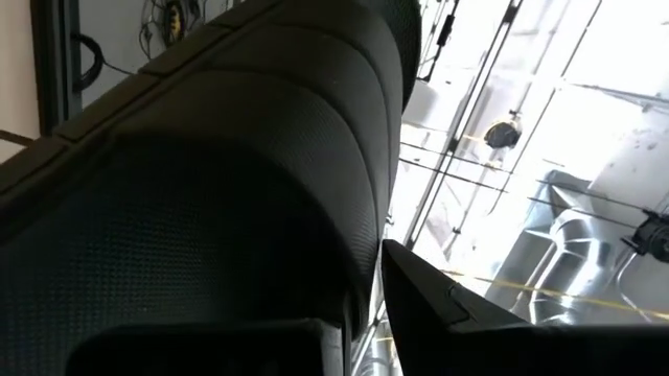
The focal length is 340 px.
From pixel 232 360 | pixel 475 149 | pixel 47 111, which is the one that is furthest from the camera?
pixel 475 149

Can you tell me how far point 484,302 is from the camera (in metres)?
0.07

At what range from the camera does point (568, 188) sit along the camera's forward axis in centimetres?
253.9

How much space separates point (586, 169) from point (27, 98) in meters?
3.23

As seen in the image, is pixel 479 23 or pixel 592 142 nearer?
pixel 592 142

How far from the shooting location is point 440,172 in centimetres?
366.0

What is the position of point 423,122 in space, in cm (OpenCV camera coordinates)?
(90.5, -71.6, 352.8)

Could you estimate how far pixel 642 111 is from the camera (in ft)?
7.62

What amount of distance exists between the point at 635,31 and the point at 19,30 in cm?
350.8

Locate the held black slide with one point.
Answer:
[209,209]

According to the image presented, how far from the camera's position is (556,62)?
3.00 metres

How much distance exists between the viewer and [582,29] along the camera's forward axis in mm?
2865

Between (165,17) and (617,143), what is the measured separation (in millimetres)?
3185

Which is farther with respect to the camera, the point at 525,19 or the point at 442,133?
the point at 442,133

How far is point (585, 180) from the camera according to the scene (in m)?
2.53

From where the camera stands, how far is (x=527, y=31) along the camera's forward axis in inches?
117.64

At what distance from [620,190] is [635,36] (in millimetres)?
1191

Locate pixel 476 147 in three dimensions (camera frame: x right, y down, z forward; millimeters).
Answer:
(1434, -448, 3479)
